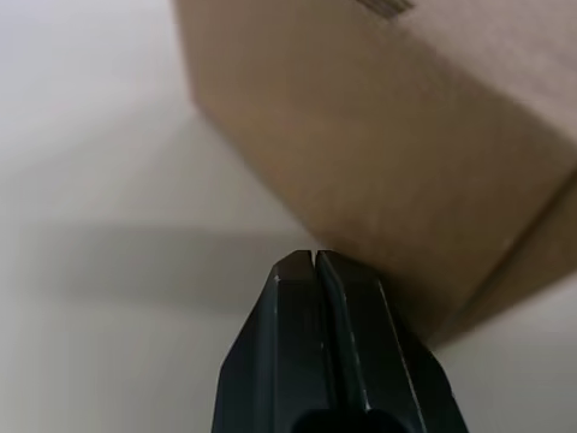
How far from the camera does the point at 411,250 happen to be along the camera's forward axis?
0.240ft

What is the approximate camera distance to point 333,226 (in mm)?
94

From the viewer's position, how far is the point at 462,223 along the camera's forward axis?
6.3 cm

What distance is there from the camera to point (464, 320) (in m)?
0.076

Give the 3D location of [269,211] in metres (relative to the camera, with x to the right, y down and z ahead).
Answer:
(-0.005, -0.001, 0.118)

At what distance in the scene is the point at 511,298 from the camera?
0.224ft

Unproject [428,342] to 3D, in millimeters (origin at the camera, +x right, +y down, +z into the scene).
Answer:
(25, 22, 83)

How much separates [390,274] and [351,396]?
0.090ft

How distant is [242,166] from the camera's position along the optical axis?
128 millimetres

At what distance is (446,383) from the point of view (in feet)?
0.199

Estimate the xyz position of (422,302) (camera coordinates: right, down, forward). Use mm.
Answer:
(22, 14, 77)

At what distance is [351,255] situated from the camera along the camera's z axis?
0.298 ft

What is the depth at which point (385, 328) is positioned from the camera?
0.208 feet

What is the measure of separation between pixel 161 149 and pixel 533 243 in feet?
0.333

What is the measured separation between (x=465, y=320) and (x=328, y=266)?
2.4cm

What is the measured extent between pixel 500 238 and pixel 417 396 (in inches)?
0.89
